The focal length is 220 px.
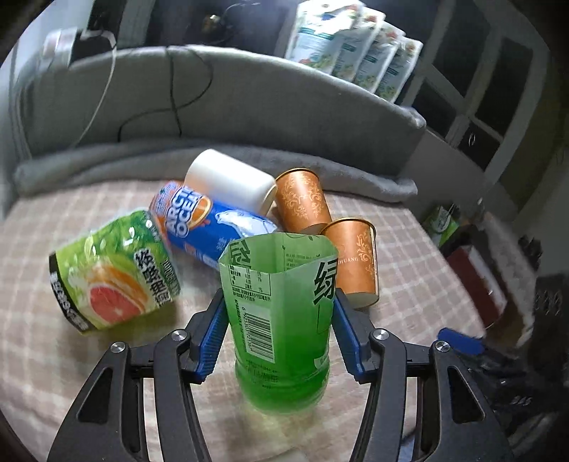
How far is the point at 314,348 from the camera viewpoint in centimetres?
10.1

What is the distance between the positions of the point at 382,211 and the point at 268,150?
256mm

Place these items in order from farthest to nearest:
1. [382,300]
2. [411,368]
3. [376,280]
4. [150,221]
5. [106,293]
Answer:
[382,300] > [376,280] > [150,221] > [106,293] > [411,368]

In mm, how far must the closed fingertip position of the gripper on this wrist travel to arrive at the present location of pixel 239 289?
43

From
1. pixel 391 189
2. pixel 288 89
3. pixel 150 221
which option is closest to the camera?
pixel 150 221

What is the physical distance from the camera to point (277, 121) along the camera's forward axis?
319 mm

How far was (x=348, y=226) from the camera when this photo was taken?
22.9 cm

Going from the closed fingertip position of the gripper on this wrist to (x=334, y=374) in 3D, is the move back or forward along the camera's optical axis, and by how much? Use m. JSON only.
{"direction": "forward", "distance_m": 0.042}

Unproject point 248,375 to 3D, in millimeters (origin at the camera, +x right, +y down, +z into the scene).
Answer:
(-19, 82, 110)

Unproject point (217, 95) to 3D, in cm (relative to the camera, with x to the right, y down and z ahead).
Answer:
(-9.1, -20.6, 26.2)

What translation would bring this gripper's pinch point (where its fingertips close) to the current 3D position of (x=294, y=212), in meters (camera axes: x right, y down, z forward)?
(0.017, -0.062, 0.125)

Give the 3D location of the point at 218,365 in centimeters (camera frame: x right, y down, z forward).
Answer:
(-5.2, 10.9, 15.6)

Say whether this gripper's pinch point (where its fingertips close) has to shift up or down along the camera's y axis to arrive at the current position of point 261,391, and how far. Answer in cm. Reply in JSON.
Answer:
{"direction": "down", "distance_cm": 5.8}

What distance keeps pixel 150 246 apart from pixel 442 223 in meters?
0.796

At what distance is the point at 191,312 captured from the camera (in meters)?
0.183

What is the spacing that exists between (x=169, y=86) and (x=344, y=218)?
0.299 meters

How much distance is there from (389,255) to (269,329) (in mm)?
291

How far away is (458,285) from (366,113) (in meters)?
0.373

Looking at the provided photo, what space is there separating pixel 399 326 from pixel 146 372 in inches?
10.53

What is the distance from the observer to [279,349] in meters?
0.095

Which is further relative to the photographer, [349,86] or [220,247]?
[349,86]

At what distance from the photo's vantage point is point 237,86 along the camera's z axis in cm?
26.0

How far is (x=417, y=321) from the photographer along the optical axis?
9.40 inches

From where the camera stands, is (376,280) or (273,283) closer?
(273,283)

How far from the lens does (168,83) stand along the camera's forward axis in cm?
22.4

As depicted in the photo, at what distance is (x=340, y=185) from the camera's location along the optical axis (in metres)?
0.386

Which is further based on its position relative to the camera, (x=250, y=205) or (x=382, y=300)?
(x=382, y=300)
